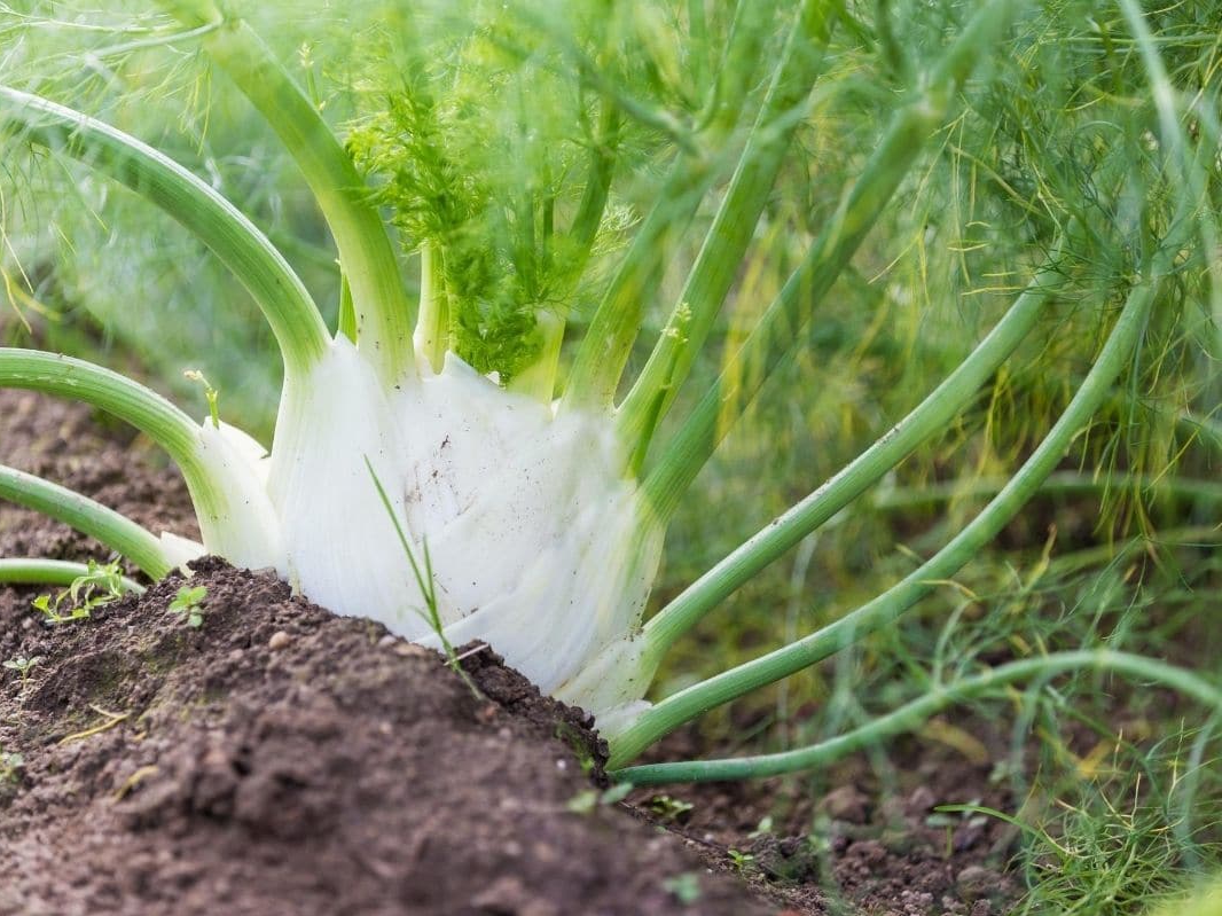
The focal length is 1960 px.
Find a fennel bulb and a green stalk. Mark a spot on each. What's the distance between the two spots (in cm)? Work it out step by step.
Fennel bulb: at (459, 508), depth: about 45.9 cm
Green stalk: at (932, 568), depth: about 45.4 cm
Gap in the image plane: about 11.1 cm
Depth gap = 45.9 - 45.4 = 0.5 cm
Straight-line distance = sqrt(gap in the image plane^2 + depth gap^2) = sqrt(11.1^2 + 0.5^2) = 11.1 cm
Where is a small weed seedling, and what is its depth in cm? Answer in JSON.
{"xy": [423, 586], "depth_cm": 42.8}
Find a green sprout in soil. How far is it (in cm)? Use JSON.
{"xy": [83, 594], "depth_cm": 50.8}
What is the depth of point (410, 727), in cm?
39.2
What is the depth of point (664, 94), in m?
0.429
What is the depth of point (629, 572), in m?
0.468
